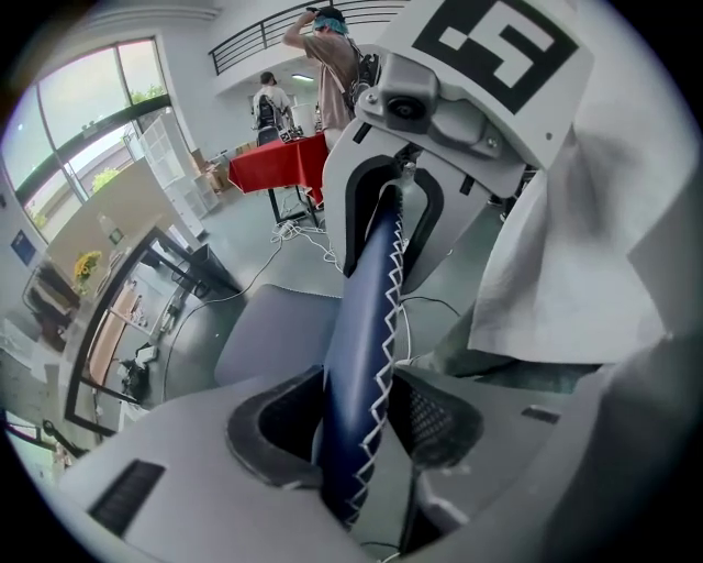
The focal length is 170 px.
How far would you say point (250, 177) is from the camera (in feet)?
3.47

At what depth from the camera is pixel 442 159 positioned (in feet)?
0.24

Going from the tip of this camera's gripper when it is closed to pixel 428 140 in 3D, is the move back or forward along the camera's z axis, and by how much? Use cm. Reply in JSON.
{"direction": "back", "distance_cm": 4.0}

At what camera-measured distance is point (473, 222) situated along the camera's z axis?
141.8 cm

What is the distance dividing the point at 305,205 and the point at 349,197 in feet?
6.08

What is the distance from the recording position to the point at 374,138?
0.08 m

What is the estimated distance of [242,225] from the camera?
1692 millimetres

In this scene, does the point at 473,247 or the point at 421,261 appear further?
the point at 473,247

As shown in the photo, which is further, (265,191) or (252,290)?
(265,191)

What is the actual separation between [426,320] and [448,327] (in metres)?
0.14

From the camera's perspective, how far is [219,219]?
192.5 cm

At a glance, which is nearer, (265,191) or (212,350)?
(212,350)

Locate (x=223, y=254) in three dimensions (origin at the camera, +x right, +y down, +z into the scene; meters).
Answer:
(-1.331, -0.278, 1.416)

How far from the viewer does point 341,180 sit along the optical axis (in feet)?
0.31

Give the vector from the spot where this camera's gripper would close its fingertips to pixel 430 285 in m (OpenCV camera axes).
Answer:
(0.484, -0.031, 0.930)

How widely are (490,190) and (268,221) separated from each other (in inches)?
77.89

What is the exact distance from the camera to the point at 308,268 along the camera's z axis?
1190 millimetres

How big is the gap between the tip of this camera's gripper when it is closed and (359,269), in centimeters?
6.2

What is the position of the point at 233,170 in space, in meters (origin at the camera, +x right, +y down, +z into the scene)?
(-0.980, -0.895, 1.014)

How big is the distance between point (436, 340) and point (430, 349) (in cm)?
6.6

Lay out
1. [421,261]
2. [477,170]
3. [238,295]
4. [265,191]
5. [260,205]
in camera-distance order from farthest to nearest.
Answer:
[265,191]
[260,205]
[238,295]
[421,261]
[477,170]

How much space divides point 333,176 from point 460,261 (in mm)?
1335

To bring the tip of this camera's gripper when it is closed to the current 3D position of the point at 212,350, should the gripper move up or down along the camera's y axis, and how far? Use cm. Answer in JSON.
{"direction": "down", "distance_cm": 39.7}

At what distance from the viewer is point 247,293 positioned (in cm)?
110.3

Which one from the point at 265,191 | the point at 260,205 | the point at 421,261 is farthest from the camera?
the point at 265,191

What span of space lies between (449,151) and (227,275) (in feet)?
5.17

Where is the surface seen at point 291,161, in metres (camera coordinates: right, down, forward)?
(-0.422, -0.803, 0.922)
